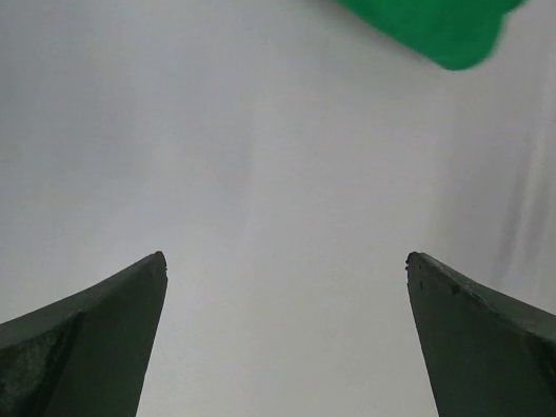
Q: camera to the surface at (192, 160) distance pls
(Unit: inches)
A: 10.1 in, roughly.
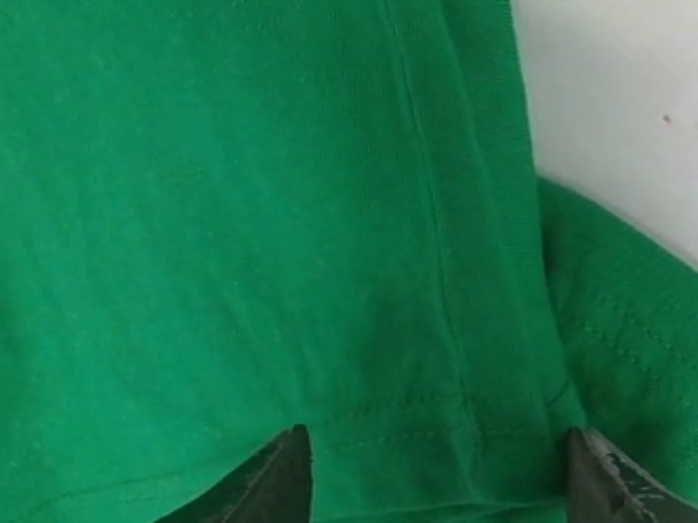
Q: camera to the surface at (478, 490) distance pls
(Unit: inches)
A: 5.8 in, roughly.
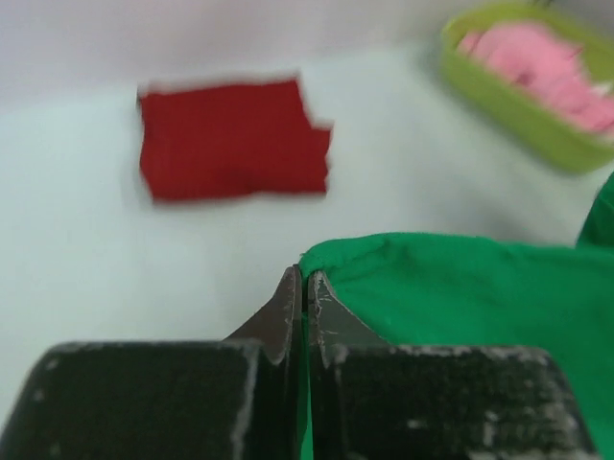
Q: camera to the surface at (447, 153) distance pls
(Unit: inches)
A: 22.6 in, roughly.
